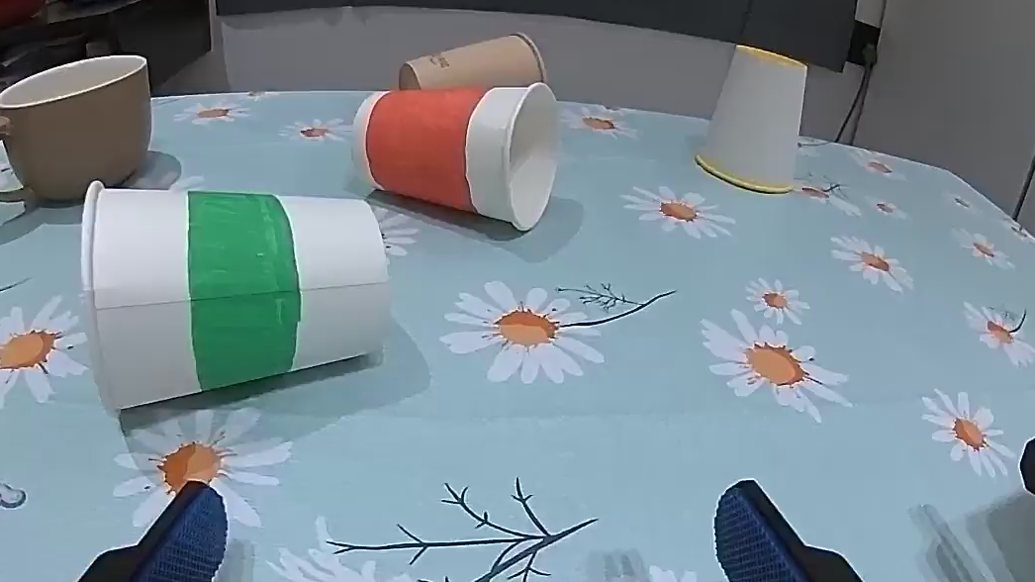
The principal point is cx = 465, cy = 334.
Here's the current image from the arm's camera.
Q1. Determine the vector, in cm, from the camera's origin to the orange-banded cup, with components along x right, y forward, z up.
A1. (0.0, 26.3, 7.6)

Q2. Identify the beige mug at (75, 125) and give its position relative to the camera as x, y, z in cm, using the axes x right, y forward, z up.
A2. (-21.0, 26.6, 10.4)

